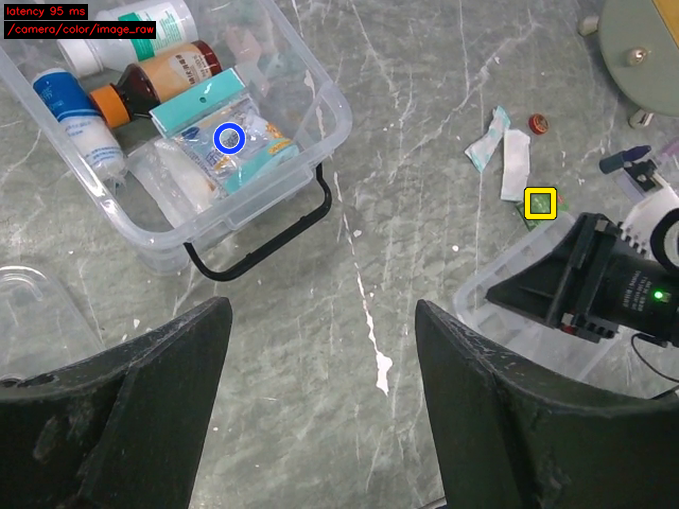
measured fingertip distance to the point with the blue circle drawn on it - 22.5cm
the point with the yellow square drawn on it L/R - right
